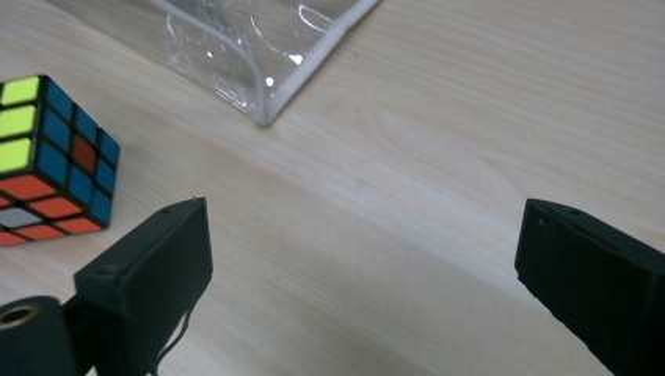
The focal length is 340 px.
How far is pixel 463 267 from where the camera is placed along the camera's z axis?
17.2cm

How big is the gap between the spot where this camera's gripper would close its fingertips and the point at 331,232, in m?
0.071

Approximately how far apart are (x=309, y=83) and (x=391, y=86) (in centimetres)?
5.5

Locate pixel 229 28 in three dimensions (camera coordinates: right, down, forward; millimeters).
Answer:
(-77, -121, 257)

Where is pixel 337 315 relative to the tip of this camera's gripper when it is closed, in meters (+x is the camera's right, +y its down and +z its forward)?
(-0.006, 0.054, 0.049)

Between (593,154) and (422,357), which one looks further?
(593,154)

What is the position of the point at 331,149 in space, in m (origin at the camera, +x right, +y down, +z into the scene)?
(0.000, -0.023, 0.205)

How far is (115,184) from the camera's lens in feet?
0.641

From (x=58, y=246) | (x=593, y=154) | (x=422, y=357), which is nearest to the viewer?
(x=422, y=357)

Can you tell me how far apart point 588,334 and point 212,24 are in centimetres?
28.5

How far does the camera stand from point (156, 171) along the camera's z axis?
199 mm

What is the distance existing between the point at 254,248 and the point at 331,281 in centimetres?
4.3

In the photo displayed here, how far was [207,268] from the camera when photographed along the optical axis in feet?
0.287

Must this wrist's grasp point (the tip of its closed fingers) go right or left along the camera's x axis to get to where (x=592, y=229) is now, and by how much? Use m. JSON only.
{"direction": "right", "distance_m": 0.047}

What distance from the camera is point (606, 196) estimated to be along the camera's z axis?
19.0 cm

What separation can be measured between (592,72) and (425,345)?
22.0 centimetres

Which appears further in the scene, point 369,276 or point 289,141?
point 289,141

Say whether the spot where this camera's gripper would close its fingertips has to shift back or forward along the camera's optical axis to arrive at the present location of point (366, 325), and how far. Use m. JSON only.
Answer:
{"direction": "forward", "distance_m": 0.047}

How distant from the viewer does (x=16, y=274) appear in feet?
0.562

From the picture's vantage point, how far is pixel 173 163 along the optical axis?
0.202 meters

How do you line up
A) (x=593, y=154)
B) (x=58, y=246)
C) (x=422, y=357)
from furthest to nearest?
(x=593, y=154), (x=58, y=246), (x=422, y=357)

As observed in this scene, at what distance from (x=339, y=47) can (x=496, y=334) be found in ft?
0.673

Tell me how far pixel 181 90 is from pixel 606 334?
0.244m

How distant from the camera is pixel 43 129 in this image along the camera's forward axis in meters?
0.146

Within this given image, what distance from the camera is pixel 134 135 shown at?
0.695 feet

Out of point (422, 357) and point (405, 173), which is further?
point (405, 173)

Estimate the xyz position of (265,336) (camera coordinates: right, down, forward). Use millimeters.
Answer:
(-31, 69, 157)
